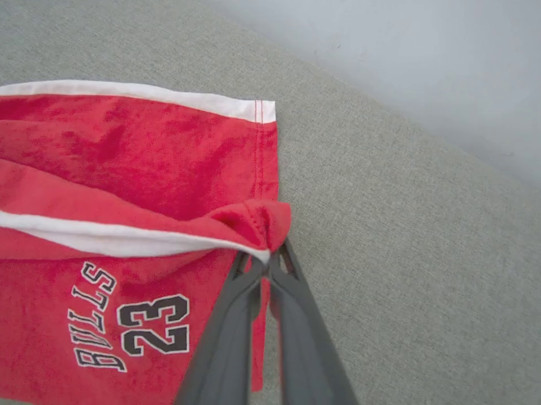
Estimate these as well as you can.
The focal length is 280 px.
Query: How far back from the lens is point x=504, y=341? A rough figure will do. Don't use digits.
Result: Sixteen centimetres
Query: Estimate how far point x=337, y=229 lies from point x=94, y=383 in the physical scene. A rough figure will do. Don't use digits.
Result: Seventeen centimetres
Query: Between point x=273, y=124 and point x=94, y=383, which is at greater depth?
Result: Point x=273, y=124
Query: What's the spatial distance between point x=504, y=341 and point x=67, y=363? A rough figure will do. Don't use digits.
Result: Twenty-five centimetres
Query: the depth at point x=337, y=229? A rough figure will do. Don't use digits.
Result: Eighteen centimetres
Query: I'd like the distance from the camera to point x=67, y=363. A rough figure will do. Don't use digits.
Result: Fourteen centimetres
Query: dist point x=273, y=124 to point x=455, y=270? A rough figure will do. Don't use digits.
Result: Sixteen centimetres
